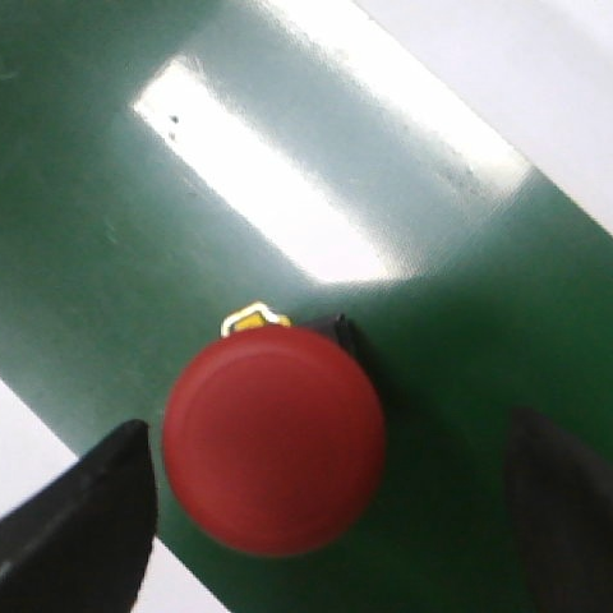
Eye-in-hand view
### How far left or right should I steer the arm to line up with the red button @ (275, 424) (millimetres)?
10 left

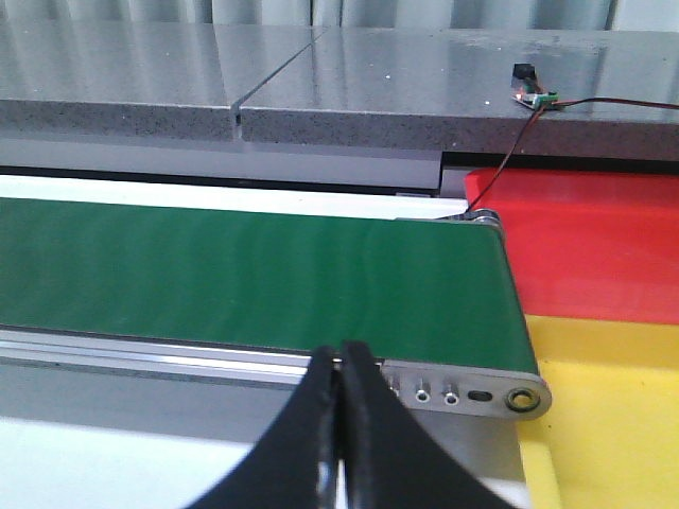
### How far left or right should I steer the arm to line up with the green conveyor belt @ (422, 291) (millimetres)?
47 right

